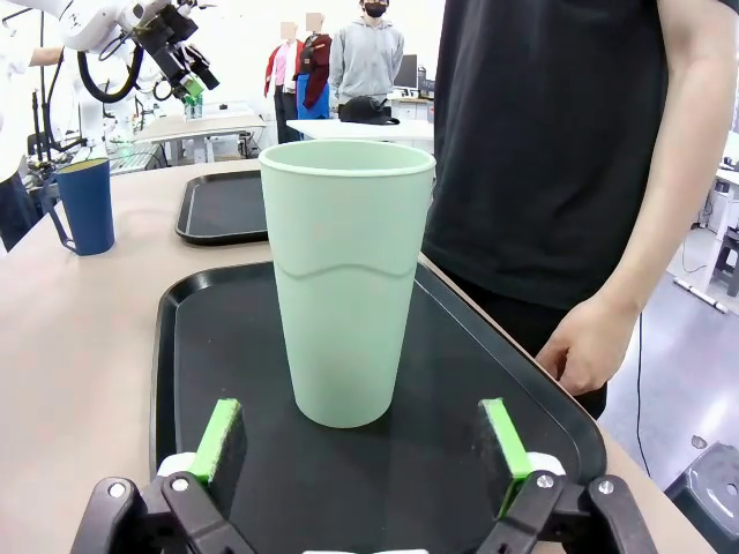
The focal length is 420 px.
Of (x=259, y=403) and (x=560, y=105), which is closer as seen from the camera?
(x=259, y=403)

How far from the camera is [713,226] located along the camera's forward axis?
290.2cm

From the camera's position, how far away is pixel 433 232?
531 mm

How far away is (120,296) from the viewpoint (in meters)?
0.387

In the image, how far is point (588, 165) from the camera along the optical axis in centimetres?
37.7

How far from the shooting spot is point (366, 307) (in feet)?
0.671

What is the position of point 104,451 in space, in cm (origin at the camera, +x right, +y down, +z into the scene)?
(-17.5, 10.8, 22.0)

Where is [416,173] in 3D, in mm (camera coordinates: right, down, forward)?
(19, -49, 177)

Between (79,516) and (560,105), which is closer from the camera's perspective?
(79,516)

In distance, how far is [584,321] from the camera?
31.8 centimetres

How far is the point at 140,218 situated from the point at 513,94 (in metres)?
0.560

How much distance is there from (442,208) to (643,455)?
1.326 m

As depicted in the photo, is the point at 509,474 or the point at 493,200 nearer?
the point at 509,474

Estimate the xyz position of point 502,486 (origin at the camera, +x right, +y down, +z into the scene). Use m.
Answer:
(0.034, 0.052, 0.097)

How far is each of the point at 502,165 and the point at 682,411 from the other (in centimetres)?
163.4

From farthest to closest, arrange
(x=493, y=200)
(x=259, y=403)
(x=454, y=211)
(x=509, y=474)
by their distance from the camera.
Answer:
(x=454, y=211) > (x=493, y=200) > (x=259, y=403) > (x=509, y=474)

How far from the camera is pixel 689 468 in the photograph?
68.4cm

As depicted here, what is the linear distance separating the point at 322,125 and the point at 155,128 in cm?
85.3

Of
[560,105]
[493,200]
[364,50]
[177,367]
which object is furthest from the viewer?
[364,50]

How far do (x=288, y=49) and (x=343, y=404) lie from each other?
4.305 m

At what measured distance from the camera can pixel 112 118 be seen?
2.001m

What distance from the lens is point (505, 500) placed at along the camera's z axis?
0.095 meters

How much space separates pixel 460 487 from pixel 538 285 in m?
0.287
